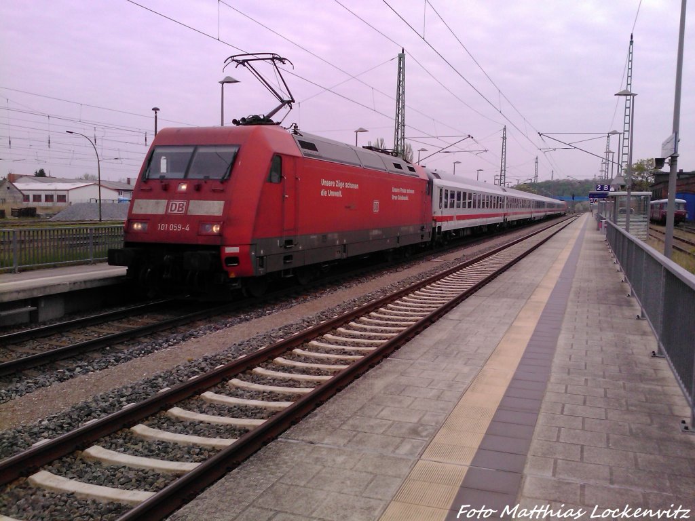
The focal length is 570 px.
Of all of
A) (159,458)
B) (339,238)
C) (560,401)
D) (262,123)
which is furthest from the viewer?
(339,238)

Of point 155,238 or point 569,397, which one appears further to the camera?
point 155,238

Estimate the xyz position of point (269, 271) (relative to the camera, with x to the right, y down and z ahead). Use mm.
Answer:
(-1422, 205, 10477)

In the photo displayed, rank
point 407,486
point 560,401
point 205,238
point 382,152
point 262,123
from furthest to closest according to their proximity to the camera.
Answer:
point 382,152
point 262,123
point 205,238
point 560,401
point 407,486

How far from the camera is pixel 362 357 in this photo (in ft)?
21.5

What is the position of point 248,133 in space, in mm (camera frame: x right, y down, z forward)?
(-1734, -2223, 10055)

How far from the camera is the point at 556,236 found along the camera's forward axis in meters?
33.3

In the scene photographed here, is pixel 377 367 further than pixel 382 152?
No

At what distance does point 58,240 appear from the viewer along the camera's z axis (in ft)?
42.6

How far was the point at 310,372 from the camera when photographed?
6453mm

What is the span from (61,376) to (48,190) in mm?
77461

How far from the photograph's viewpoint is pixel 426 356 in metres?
6.84

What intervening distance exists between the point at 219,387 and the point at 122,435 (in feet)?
4.33

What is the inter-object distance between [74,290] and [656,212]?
53.8 m

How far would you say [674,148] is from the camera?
9.70 meters

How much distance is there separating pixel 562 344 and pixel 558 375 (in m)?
1.46

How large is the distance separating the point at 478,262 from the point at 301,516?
15.7m

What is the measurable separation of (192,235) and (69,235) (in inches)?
205

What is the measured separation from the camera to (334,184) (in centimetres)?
1290

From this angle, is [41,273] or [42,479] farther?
[41,273]

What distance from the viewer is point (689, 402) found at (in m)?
4.54

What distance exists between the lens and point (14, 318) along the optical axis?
9.08m

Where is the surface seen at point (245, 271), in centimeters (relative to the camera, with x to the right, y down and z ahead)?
(-173, 19, 971)
